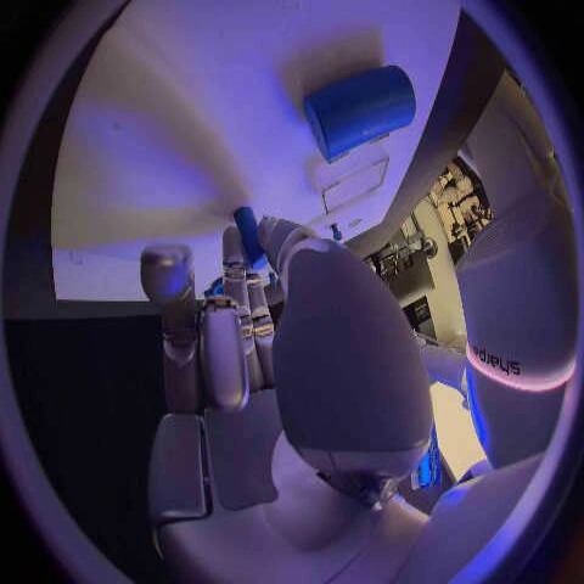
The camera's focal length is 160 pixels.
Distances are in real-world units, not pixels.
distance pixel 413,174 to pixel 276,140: 221 millimeters.
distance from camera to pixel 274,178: 117 millimeters.
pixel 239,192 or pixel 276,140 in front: Pixel 276,140.
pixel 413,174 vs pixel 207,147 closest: Pixel 207,147.
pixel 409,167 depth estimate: 160 millimeters.
